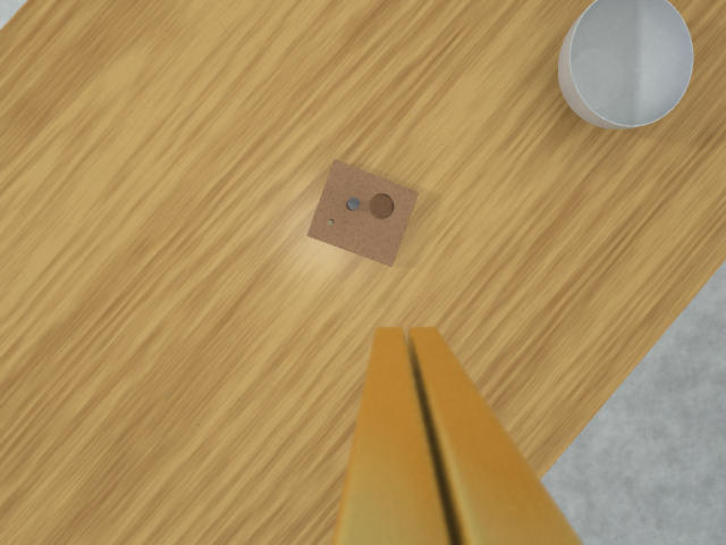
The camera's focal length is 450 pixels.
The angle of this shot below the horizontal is 82°.
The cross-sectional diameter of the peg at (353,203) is 1.0 centimetres.
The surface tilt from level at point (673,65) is 74°.
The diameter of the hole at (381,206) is 2.2 centimetres.
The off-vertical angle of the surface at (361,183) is 90°.
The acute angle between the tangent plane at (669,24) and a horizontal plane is 83°.
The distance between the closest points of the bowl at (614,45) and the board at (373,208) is 14.4 centimetres.
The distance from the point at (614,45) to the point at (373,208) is 26.0 centimetres.
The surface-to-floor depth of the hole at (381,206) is 0.9 centimetres.
